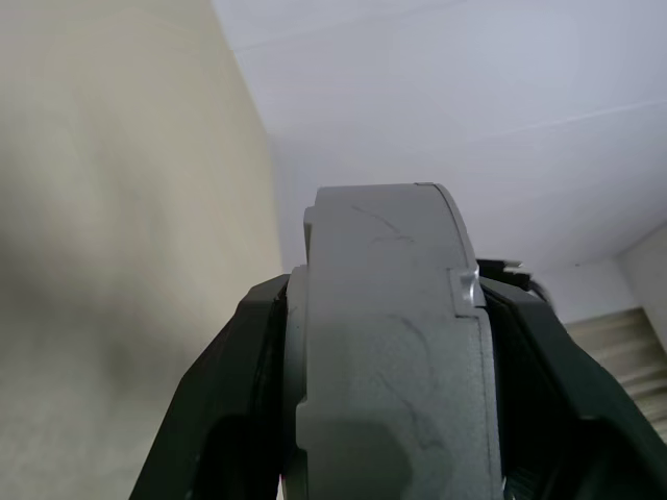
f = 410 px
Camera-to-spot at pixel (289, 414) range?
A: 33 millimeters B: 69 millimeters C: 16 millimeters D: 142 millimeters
B
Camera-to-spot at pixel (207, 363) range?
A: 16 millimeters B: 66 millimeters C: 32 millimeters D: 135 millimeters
B
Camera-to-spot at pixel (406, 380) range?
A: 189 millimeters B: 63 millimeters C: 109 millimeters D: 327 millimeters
B
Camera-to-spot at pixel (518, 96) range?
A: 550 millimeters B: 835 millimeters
B
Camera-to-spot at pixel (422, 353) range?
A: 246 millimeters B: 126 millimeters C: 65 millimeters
C
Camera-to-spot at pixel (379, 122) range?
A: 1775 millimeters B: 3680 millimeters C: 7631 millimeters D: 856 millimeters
D
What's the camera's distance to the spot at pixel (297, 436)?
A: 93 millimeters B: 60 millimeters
B
